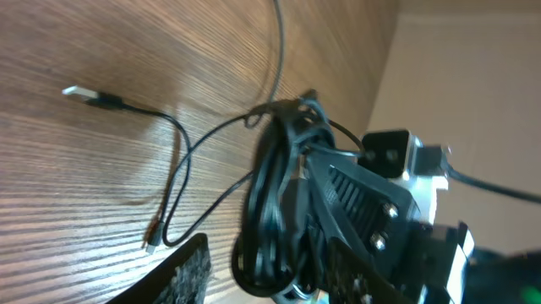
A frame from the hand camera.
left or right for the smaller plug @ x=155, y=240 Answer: Left.
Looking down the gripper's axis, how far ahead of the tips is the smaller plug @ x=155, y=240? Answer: 11.1 centimetres.
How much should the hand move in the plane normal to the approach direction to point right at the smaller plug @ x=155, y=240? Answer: 10.2 centimetres left, 10.3 centimetres down.
